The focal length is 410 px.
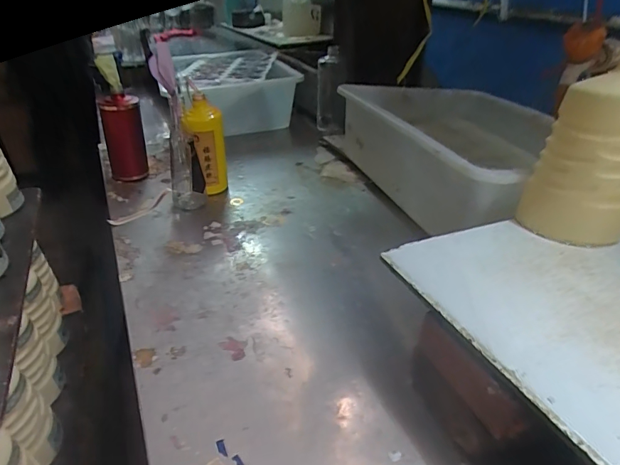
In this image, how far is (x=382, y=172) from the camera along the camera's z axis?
881 mm

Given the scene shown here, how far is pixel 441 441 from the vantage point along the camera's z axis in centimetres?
43.2

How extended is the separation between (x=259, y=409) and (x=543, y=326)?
293 millimetres

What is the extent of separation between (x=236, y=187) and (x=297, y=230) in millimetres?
199

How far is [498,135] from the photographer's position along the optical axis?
923 millimetres

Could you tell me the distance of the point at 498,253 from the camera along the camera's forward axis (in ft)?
1.656

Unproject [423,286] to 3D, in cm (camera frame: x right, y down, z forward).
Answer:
(11.9, 5.7, 45.4)

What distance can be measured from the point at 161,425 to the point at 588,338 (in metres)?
0.419

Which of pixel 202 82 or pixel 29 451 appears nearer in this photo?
pixel 29 451

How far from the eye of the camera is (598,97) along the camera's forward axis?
44.8cm

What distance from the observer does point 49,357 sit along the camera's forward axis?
2.285ft

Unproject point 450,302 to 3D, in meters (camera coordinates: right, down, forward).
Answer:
(0.139, 0.070, 0.429)

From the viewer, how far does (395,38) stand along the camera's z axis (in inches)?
46.45

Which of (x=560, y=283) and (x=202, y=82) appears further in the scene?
(x=202, y=82)

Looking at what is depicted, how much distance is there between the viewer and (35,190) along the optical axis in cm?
72.2

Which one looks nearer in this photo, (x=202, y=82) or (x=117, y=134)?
(x=117, y=134)

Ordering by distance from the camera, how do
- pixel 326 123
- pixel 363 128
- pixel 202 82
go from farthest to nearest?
pixel 326 123 → pixel 363 128 → pixel 202 82

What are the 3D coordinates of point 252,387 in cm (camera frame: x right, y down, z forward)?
(-6.7, 17.9, 47.2)

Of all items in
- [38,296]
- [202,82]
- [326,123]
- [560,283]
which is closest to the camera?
[560,283]

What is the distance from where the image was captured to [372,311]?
580mm

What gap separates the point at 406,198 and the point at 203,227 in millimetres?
371

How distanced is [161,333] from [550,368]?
1.410 ft

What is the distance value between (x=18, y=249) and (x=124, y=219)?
17.4cm
